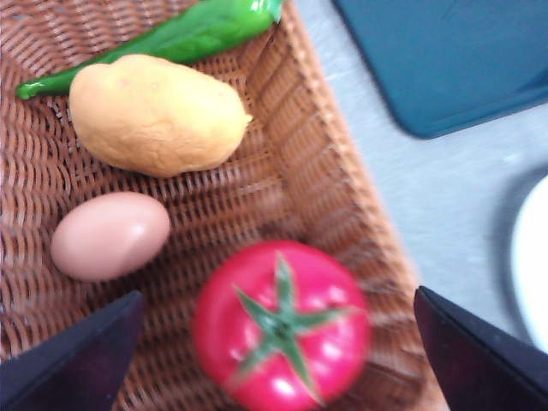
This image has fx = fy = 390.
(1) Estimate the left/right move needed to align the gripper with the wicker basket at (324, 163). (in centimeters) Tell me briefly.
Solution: Roughly 2.4 centimetres to the right for the wicker basket.
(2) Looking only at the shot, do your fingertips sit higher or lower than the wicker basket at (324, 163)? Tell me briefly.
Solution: The fingertips are lower in the shot.
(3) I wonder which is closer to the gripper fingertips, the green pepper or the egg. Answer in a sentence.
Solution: The egg is nearest.
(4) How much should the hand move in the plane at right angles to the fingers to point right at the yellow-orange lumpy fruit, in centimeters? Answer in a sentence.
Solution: You'd go 6.5 centimetres to the left and 4.5 centimetres up.
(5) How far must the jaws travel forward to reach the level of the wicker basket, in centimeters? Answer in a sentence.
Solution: The wicker basket is 11.2 centimetres ahead.
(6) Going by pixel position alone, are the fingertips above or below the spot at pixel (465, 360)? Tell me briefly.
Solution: In the photo, the fingertips are above the spot at pixel (465, 360).
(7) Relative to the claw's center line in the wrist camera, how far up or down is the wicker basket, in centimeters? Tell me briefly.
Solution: Target offset 1.6 centimetres up.
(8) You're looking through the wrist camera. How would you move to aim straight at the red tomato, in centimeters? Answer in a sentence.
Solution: Jog 0.0 centimetres to the left and 3.5 centimetres down.
